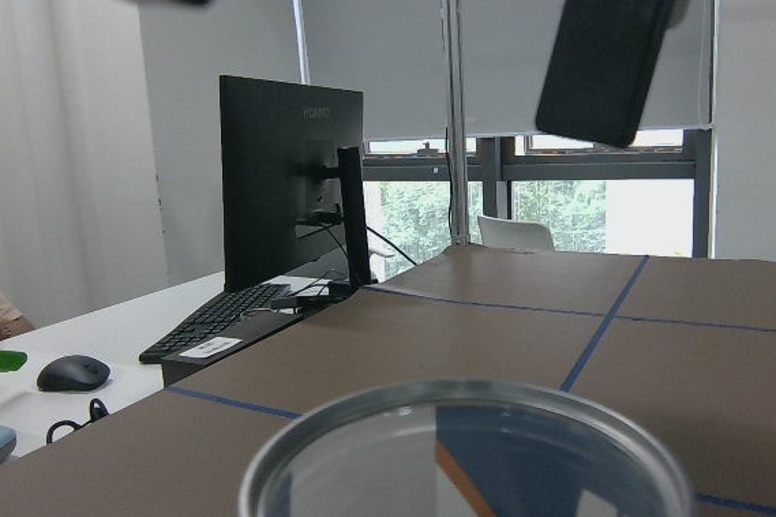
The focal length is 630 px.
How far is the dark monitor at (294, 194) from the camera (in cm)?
107.0
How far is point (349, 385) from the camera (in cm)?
66.9
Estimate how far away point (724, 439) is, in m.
0.53
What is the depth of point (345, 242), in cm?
123.7
